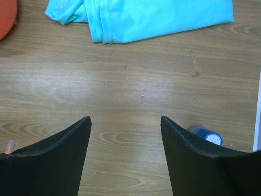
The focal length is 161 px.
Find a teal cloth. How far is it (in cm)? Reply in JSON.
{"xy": [142, 16], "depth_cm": 27.2}
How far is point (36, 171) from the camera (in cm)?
6.3
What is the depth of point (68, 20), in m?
0.278
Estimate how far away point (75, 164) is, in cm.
10.8
